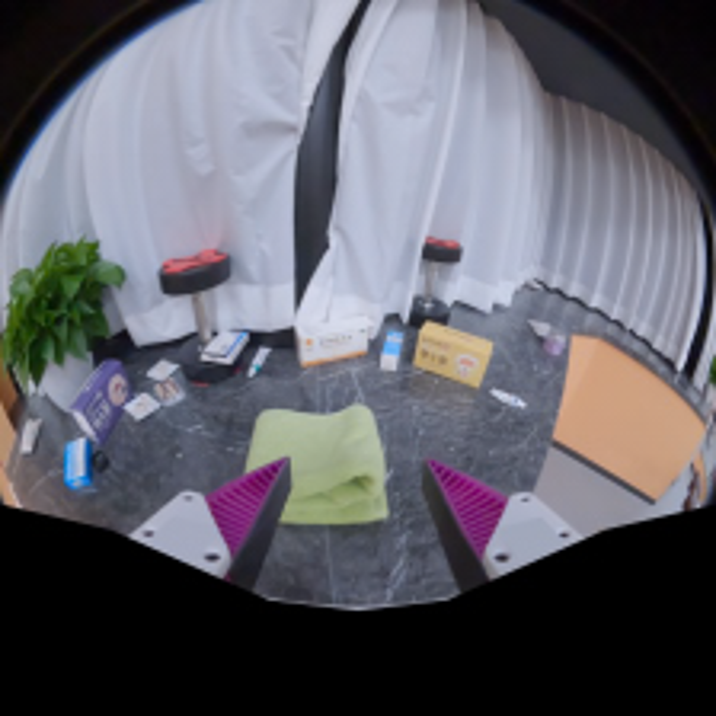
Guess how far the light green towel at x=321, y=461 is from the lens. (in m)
I'd say 0.368 m.
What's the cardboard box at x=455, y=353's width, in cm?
About 11.1 cm, judging by the image.
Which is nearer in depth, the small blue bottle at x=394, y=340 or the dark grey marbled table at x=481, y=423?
Looks like the dark grey marbled table.
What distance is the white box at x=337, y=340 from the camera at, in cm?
Maybe 64.2 cm.
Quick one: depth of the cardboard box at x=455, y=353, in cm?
Depth: 60.2 cm.
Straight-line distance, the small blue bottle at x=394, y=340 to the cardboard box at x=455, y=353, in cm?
About 15.6 cm.
